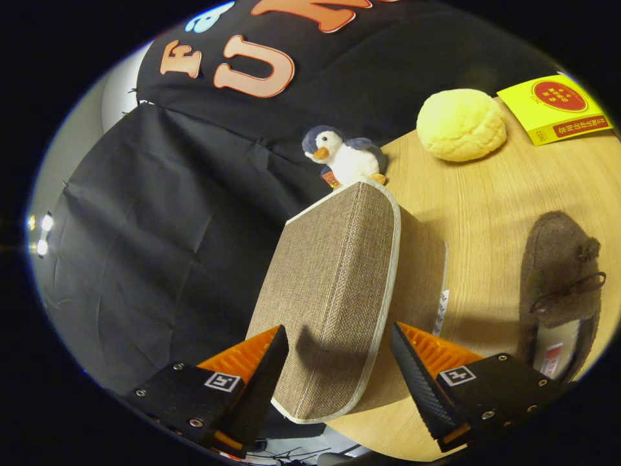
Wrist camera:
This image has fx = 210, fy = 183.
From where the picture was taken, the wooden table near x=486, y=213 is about 22.1 cm away.
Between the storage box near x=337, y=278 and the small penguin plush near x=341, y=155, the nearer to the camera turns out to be the storage box.
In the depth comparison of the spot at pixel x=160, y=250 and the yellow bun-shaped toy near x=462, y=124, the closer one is the yellow bun-shaped toy near x=462, y=124.
